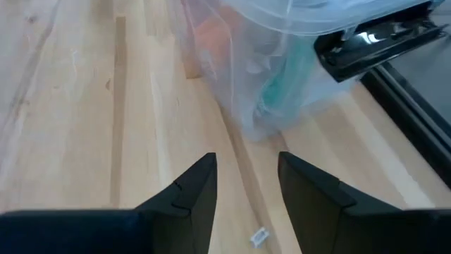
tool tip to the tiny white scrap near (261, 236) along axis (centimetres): 5.1
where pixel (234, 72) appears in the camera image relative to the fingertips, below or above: above
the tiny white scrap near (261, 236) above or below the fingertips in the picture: below
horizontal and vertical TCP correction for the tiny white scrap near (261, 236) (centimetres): 1.9 right / 9.7 down
